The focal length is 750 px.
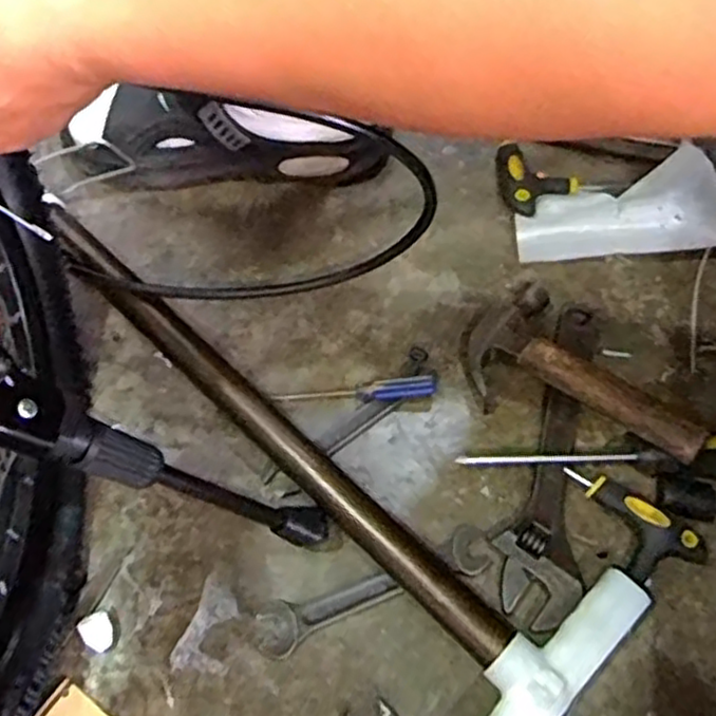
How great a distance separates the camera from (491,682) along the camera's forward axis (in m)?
0.442

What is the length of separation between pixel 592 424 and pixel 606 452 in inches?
1.08

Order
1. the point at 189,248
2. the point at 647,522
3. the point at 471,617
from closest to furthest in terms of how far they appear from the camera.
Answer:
the point at 471,617
the point at 647,522
the point at 189,248

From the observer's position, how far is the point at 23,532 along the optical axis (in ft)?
1.553

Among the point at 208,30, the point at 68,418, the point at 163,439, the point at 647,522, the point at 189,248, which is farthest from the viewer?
the point at 189,248

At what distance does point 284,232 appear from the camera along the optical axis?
62.5 cm

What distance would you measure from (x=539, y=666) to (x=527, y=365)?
20.8cm

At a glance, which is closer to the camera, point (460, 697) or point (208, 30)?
point (208, 30)

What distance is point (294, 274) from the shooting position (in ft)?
1.975

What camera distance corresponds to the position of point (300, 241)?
62.0cm

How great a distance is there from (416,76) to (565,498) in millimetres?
360

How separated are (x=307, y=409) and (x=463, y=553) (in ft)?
0.500

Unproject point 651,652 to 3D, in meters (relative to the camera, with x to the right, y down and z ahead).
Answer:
(0.185, 0.185, 0.472)

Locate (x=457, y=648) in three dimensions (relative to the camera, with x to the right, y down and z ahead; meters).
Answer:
(0.063, 0.183, 0.472)

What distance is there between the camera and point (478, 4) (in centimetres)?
20.4

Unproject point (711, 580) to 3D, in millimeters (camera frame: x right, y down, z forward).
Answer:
(232, 146, 493)

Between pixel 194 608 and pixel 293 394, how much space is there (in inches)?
6.51

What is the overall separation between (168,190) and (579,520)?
427mm

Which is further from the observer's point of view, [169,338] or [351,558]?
[169,338]

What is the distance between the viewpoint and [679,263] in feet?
1.969

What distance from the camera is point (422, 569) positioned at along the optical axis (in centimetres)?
45.3

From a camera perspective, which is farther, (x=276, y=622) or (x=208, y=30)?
(x=276, y=622)

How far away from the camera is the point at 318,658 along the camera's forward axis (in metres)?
0.475
